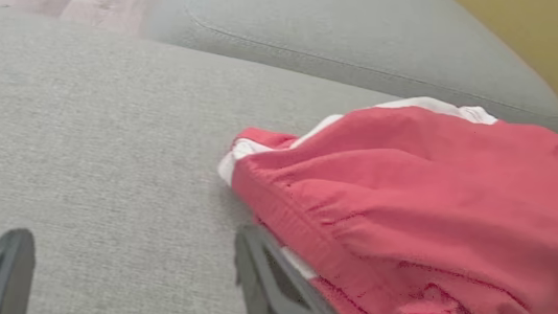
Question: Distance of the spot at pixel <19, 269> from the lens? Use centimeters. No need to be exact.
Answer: 8 cm

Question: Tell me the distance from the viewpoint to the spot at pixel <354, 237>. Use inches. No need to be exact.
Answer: 9 in

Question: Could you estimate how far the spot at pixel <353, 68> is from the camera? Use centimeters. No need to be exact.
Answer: 68 cm

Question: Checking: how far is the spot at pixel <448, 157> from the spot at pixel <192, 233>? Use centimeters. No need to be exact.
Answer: 18 cm

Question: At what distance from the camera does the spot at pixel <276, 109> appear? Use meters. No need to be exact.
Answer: 0.38 m

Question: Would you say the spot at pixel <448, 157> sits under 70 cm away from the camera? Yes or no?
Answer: yes

